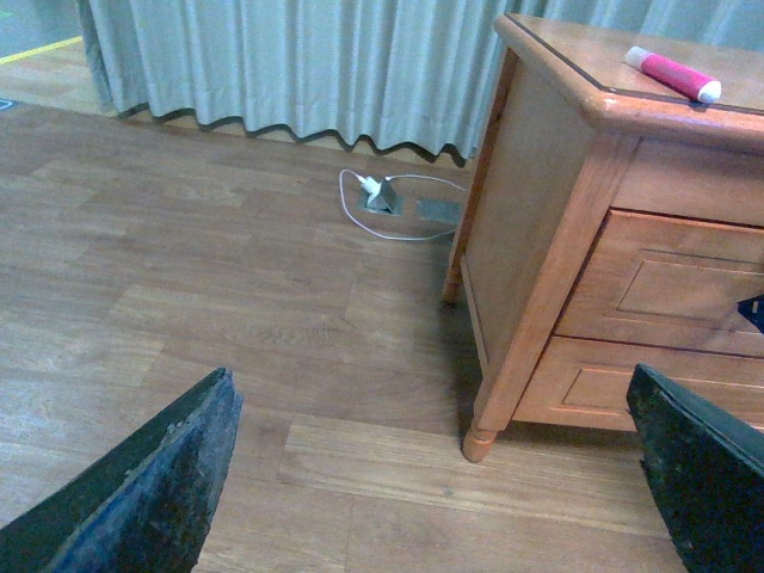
Lining the jaws up with the pink marker requires a translation of 220 mm right and 26 mm up.
The pink marker is at a depth of 341 mm.
Measured from the fingertips, the drawer at (x=664, y=281) is 444 mm away.
The off-center distance of the wooden nightstand from the gripper centerline is 200 mm right.
